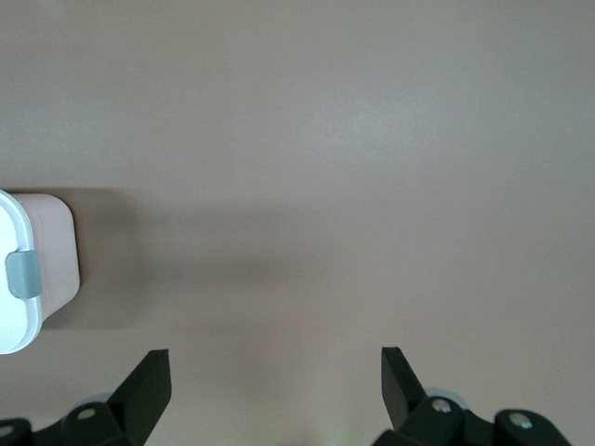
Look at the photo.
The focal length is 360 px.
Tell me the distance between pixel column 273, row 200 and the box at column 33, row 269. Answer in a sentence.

The estimated distance from the box at column 33, row 269 to pixel column 273, row 200 is 14.0 inches.

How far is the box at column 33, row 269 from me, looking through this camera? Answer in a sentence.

Along the camera's viewing axis, the box at column 33, row 269 is 19.1 inches out.

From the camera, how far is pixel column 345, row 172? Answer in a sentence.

From the look of it, pixel column 345, row 172 is 23.3 inches from the camera.

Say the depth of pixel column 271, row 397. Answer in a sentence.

The distance between the lens and pixel column 271, row 397 is 26.3 inches.

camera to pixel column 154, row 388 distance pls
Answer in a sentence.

Measured from the camera, pixel column 154, row 388 is 5.3 inches away.

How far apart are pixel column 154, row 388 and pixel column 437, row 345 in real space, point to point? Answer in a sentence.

The direct distance between pixel column 154, row 388 and pixel column 437, row 345 works out to 23.9 inches.

